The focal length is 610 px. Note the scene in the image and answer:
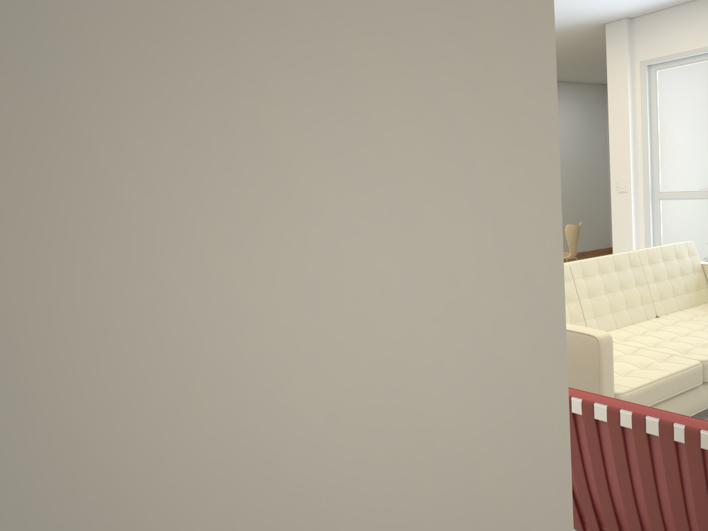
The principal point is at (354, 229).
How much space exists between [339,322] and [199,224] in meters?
0.12

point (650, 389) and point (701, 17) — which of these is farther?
point (701, 17)

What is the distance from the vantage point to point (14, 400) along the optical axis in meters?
0.31

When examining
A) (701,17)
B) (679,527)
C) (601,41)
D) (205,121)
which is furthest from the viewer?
(601,41)

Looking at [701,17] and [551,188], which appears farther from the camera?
[701,17]

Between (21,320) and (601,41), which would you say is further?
(601,41)

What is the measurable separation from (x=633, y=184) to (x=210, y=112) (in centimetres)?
722

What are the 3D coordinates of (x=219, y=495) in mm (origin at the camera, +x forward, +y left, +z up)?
(377, 83, -164)

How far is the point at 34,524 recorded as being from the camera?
1.05ft

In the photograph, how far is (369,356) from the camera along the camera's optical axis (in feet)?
1.43

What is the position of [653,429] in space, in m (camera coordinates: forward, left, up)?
(1.72, -0.84, -0.56)

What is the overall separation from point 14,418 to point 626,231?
24.1ft

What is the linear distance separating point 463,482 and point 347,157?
277 mm

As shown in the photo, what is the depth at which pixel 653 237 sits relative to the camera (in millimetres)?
6785

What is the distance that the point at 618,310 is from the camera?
4.20m

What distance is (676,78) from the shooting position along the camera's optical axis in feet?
21.1

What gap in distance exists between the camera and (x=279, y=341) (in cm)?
40

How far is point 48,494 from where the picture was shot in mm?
324

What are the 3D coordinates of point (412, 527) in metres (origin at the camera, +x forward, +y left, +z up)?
(0.46, -0.04, -0.22)

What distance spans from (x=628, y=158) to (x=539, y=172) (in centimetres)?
694

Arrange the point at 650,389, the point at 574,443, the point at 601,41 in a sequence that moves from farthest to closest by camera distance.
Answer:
the point at 601,41
the point at 650,389
the point at 574,443

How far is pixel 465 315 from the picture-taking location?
0.49m

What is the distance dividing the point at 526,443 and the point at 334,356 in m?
0.22
